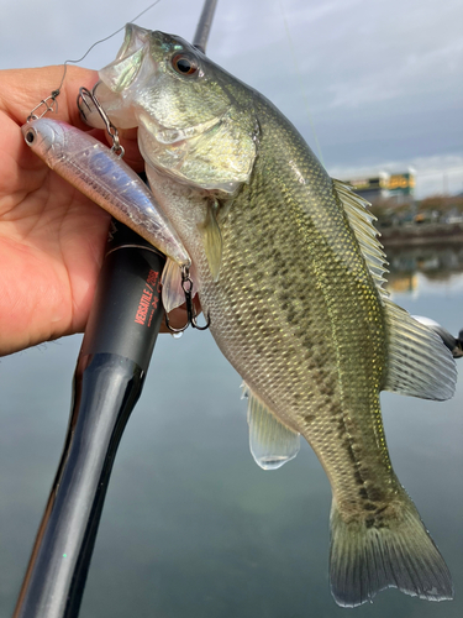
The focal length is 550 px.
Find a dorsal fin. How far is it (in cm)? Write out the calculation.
Location: (364, 231)
Opposite edges: (340, 181), (387, 296)
Apparent size = √((387 − 340)² + (296 − 181)²) = 124 px
True size ≈ 5.0 cm
Distance from the camera = focal length × true size ÷ apparent size = 550 × 5.0 ÷ 124 = 22.2 cm
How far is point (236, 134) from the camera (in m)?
0.210
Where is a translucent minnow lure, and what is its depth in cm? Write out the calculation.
Location: (104, 182)
Opposite edges: (32, 120), (190, 260)
Apparent size = √((190 − 32)² + (260 − 120)²) = 211 px
True size ≈ 7.4 cm
Distance from the camera = focal length × true size ÷ apparent size = 550 × 7.4 ÷ 211 = 19.3 cm
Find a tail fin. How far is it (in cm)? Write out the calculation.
Location: (385, 558)
Opposite edges: (331, 550), (447, 567)
Apparent size = √((447 − 331)² + (567 − 550)²) = 117 px
True size ≈ 4.5 cm
Distance from the camera = focal length × true size ÷ apparent size = 550 × 4.5 ÷ 117 = 21.2 cm
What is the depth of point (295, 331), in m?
0.208
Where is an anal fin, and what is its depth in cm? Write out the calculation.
Location: (269, 435)
Opposite edges: (243, 385), (283, 464)
Apparent size = √((283 − 243)² + (464 − 385)²) = 89 px
True size ≈ 3.5 cm
Distance from the camera = focal length × true size ÷ apparent size = 550 × 3.5 ÷ 89 = 21.6 cm
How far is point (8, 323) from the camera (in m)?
0.211
